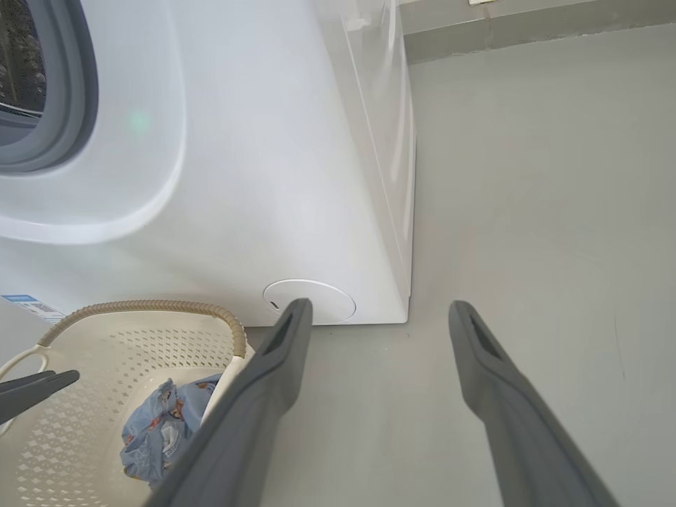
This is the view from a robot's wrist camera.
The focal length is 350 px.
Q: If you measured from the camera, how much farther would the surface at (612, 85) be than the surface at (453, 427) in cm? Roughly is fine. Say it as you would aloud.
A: Twenty-one centimetres
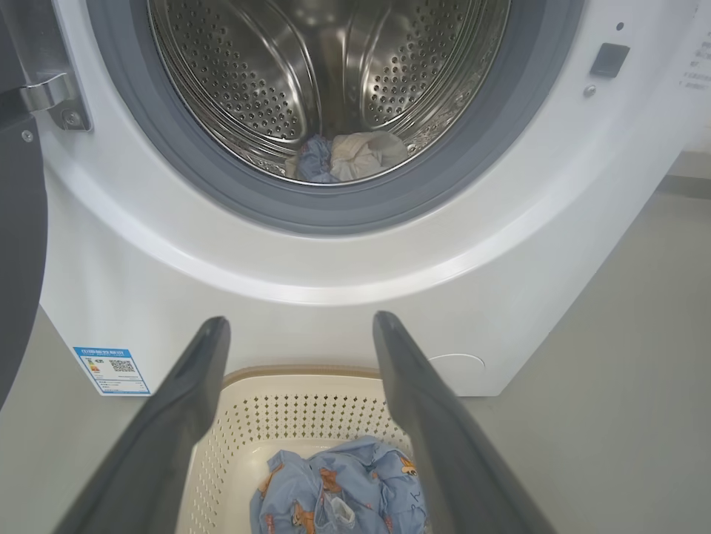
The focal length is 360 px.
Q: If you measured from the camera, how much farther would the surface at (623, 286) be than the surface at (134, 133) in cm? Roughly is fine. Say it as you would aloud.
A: Fifty-six centimetres
